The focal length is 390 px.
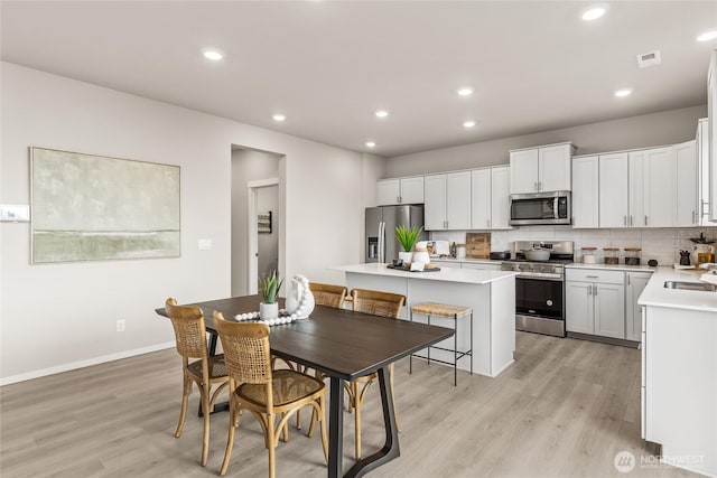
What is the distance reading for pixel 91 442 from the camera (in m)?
2.35

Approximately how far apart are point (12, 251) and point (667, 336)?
15.7ft

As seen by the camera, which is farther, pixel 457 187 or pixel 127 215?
pixel 457 187

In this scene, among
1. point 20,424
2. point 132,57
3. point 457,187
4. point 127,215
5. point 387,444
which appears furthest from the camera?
point 457,187

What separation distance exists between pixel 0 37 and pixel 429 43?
123 inches

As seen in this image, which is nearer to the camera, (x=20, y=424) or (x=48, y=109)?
(x=20, y=424)

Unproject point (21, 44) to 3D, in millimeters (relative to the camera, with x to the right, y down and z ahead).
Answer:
(-2535, -1468, 2916)

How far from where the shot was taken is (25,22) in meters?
2.62

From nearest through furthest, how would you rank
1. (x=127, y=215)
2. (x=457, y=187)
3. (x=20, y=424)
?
(x=20, y=424) < (x=127, y=215) < (x=457, y=187)

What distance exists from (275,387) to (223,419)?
2.86 ft

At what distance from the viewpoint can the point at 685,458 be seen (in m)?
2.11

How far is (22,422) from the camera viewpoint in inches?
102

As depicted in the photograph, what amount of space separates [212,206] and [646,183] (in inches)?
198

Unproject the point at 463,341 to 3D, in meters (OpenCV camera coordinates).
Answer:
(0.98, 0.96, 3.62)

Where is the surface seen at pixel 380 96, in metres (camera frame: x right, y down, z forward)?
(0.23, -1.47, 4.01)

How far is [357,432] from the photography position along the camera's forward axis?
214 cm

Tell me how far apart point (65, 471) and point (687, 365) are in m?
3.40

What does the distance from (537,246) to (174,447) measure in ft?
16.1

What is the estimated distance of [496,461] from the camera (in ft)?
7.05

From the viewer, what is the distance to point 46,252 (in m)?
3.41

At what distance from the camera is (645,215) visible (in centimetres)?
441

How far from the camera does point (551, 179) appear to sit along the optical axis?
4977mm

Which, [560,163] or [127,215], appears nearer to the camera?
[127,215]
